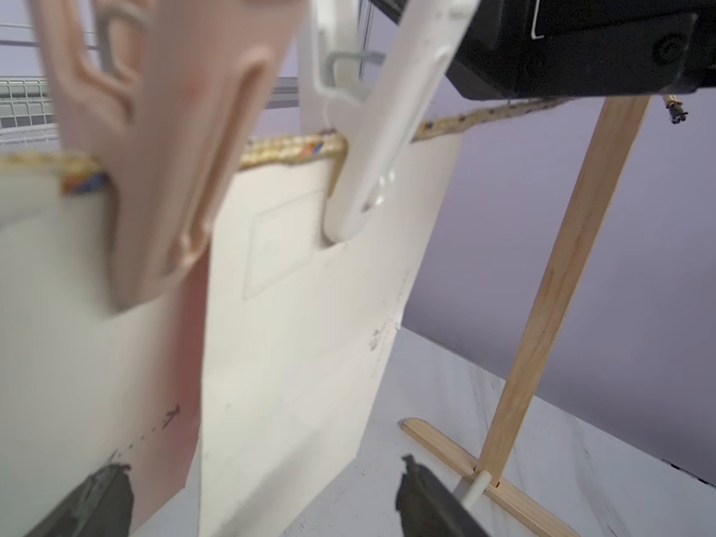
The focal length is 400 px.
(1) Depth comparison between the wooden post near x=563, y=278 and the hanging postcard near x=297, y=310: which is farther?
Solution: The wooden post
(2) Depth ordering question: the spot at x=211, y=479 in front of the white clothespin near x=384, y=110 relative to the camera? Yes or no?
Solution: No
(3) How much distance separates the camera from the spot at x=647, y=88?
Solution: 14.6 cm
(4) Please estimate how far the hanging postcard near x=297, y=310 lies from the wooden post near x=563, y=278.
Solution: 39.0 cm
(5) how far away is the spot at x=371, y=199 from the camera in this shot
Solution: 8.5 cm
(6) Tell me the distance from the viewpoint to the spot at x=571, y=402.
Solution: 79.2 cm
